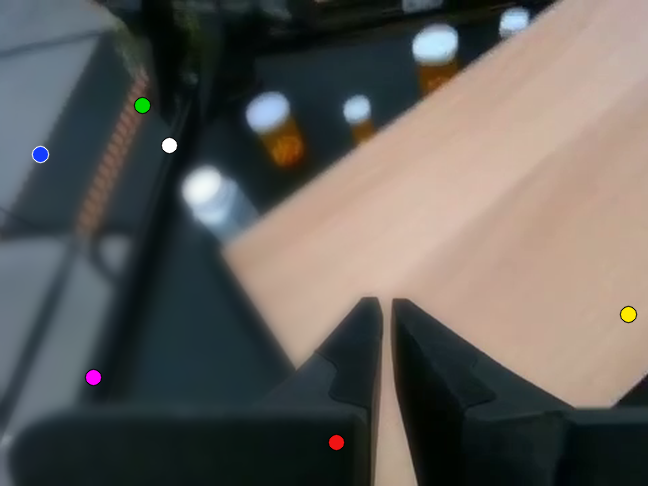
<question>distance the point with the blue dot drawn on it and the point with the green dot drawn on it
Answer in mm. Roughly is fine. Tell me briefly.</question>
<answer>approx 550 mm</answer>
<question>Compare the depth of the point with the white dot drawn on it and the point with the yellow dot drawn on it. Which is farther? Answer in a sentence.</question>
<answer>I think the point with the white dot drawn on it.</answer>
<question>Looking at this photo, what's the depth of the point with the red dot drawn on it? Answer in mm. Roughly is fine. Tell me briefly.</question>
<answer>About 35 mm from the camera.</answer>
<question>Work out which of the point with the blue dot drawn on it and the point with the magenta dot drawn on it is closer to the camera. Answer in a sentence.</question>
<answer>The point with the magenta dot drawn on it sits closer.</answer>
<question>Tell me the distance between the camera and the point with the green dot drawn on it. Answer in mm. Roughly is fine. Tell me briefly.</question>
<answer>Its depth is about 2087 mm.</answer>
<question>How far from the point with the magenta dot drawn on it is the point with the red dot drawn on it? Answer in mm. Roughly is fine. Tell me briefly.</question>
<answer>About 444 mm, straight-line.</answer>
